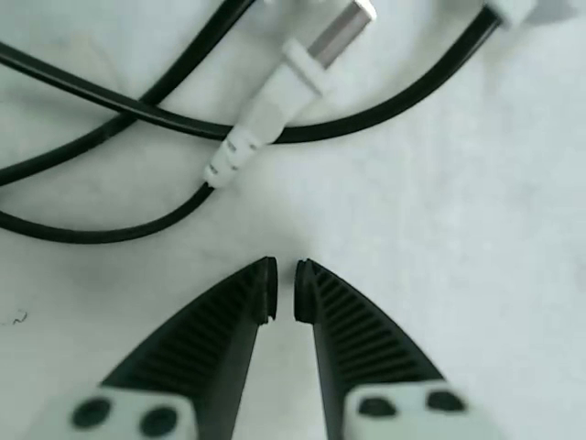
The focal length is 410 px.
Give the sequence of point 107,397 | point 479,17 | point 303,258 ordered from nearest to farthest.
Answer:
1. point 107,397
2. point 479,17
3. point 303,258

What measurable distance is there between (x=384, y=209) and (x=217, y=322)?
5.5cm

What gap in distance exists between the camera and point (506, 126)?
4.39 inches

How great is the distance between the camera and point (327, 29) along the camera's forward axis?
0.281 ft

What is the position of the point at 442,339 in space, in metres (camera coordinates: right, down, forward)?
(0.044, 0.038, 0.131)

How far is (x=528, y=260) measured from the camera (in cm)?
12.3

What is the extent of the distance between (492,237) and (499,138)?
0.029 meters

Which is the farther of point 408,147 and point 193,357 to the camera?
point 408,147

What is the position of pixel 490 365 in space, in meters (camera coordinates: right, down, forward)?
(0.061, 0.047, 0.134)

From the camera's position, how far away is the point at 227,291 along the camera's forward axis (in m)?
0.108

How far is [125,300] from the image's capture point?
0.413 feet

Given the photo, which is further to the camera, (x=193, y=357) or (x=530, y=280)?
(x=530, y=280)

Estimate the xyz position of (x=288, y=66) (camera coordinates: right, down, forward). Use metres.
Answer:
(-0.003, -0.032, 0.085)

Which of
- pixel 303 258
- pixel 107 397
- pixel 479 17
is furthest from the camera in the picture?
pixel 303 258

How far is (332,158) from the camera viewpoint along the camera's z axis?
0.114m

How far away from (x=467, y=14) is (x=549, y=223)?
6.3 cm

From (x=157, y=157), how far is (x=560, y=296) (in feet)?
0.413

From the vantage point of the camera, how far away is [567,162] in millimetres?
114

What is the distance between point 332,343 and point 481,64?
3.13 inches

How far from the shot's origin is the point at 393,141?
112 millimetres

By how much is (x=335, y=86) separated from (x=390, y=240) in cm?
4.6

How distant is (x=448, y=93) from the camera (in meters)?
0.109

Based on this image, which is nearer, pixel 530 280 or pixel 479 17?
pixel 479 17
